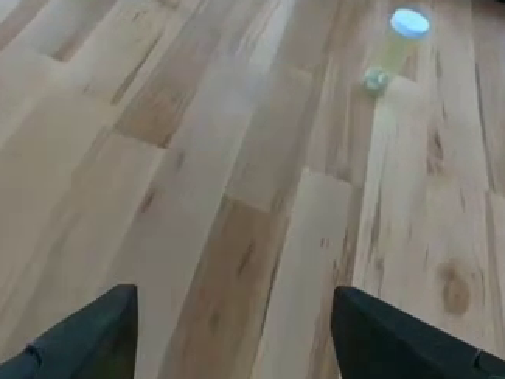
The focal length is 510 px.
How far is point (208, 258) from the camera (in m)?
0.28
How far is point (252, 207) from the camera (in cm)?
30.9
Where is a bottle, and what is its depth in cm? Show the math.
Location: (407, 24)
Endpoints: (365, 86), (417, 13)
Apparent size = √((417 - 365)² + (86 - 13)²) = 90 px
Physical size ≈ 6.3 cm
Depth = focal length · physical size / apparent size = 510 · 6.3 / 90 = 35.7 cm
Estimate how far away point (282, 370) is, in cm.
25.4
